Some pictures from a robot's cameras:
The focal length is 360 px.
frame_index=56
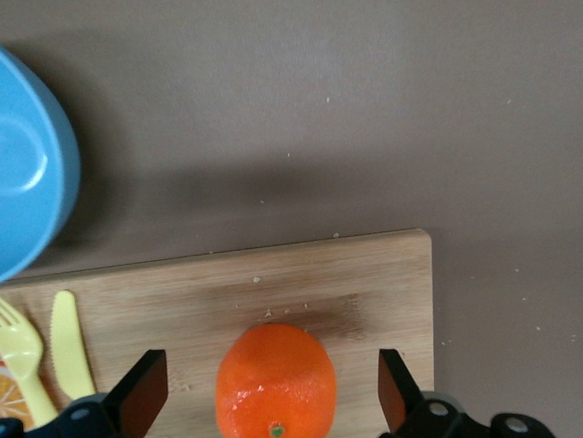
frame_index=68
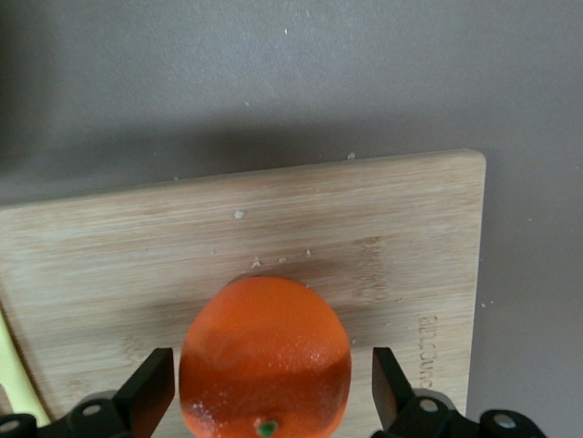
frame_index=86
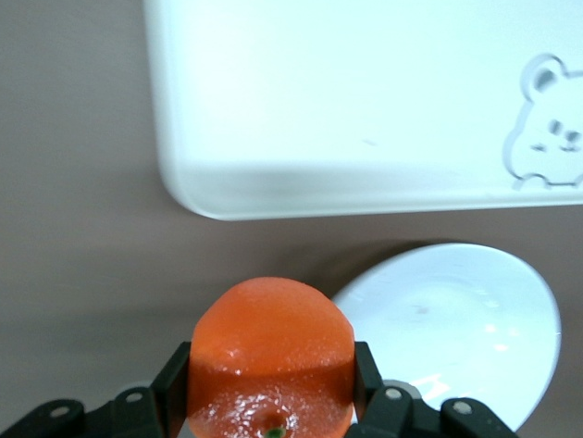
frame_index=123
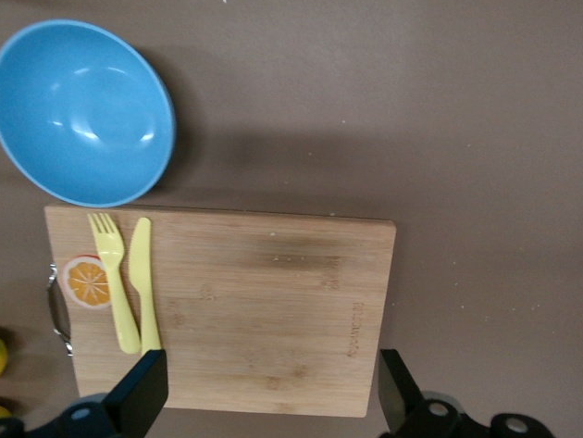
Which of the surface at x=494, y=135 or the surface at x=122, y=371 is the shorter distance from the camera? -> The surface at x=494, y=135 is in front.
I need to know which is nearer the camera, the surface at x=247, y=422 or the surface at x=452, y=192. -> The surface at x=452, y=192, it seems.
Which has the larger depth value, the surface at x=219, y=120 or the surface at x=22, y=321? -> The farther one is the surface at x=22, y=321.
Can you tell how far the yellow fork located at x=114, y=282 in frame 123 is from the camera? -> The yellow fork located at x=114, y=282 in frame 123 sits about 34.8 centimeters away.
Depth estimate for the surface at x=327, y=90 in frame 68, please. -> Roughly 16.1 centimeters.
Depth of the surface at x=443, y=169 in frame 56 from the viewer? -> Estimated at 23.4 centimeters.
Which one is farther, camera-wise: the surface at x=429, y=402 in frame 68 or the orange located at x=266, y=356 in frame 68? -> The orange located at x=266, y=356 in frame 68 is the farther one.
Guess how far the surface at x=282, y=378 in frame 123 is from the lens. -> The camera is 39.2 centimeters from the surface at x=282, y=378 in frame 123.
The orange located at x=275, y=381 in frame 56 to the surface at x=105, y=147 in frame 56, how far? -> Close to 16.8 centimeters.
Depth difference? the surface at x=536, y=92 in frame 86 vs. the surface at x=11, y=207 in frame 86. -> The gap is 3.8 centimeters.
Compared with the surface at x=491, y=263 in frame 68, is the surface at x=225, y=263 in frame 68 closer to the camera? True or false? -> true
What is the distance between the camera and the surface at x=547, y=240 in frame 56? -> Estimated at 25.0 centimeters.
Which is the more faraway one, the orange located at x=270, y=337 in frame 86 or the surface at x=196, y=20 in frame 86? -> Looks like the surface at x=196, y=20 in frame 86.
